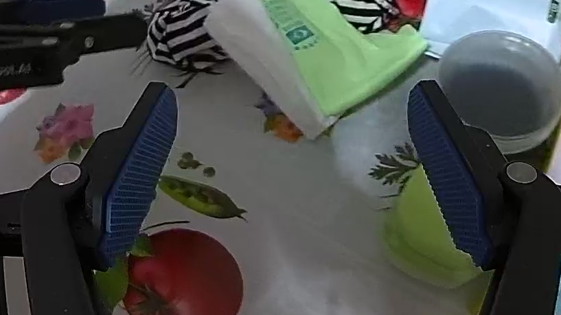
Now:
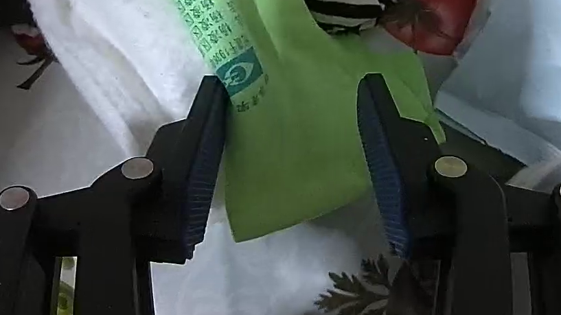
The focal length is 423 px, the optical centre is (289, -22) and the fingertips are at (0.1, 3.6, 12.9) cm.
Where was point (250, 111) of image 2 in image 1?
[309, 49]
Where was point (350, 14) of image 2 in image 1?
[363, 14]
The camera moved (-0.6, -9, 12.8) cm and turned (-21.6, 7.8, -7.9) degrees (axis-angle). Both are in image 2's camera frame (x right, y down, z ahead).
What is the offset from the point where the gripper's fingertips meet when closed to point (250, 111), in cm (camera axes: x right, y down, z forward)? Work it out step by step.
Match in image 1: (309, 49)
Lens distortion: small
Without the rotation = (309, 49) rotated by (21.6, -7.8, 7.9) degrees = (252, -114)
Parallax in y = -114 - 111 = -225 px
Pixels from centre = -114 - (-22) = -92 px
Depth = (focal length * move down - pixels from centre * move ahead) / parallax = (423 * (-9) - (-92) * 12.8) / (-225) = (-3807 - (-1177.6)) / (-225) = -2629.4 / (-225) = 11.7 cm
Right of the camera = (x - centre x) * depth / focal length = (250 - 289) * 11.7 / 423 = -1.1 cm
Down from the camera = (y - centre y) * depth / focal length = (111 - (-22)) * 11.7 / 423 = 3.7 cm
Offset = (right, down, depth) - fingertips = (-1.1, 3.7, 11.7) - (0.1, 3.6, 12.9) = (-1.2, 0.1, -1.2) cm
Between the fingers? yes
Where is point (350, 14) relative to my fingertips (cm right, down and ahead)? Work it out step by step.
Match in image 1: (363, 14)
Lens distortion: small
Without the rotation = (363, 14) rotated by (21.6, -7.8, 7.9) degrees = (311, -142)
Parallax in y = -142 - 14 = -156 px
Pixels from centre = -142 - (-22) = -120 px
Depth = (focal length * move down - pixels from centre * move ahead) / parallax = (423 * (-9) - (-120) * 12.8) / (-156) = (-3807 - (-1536)) / (-156) = -2271 / (-156) = 14.6 cm
Right of the camera = (x - centre x) * depth / focal length = (350 - 289) * 14.6 / 423 = 2.1 cm
Down from the camera = (y - centre y) * depth / focal length = (14 - (-22)) * 14.6 / 423 = 1.2 cm
Offset = (right, down, depth) - fingertips = (2.1, 1.2, 14.6) - (0.1, 3.6, 12.9) = (2.0, -2.4, 1.7) cm
Between the fingers? no
